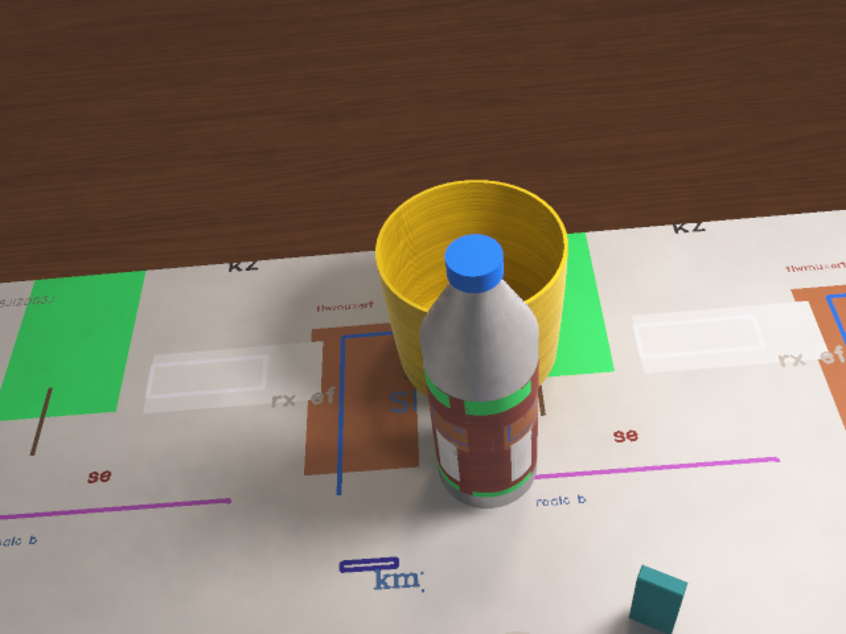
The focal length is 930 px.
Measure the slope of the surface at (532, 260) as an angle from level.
87°

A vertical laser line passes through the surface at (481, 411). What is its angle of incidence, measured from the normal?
90°

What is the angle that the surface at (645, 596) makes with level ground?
90°

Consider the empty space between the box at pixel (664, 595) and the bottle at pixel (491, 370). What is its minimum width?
9.9 cm

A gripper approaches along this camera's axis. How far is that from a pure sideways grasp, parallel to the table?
50°

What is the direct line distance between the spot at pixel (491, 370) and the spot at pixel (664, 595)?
15.9 cm

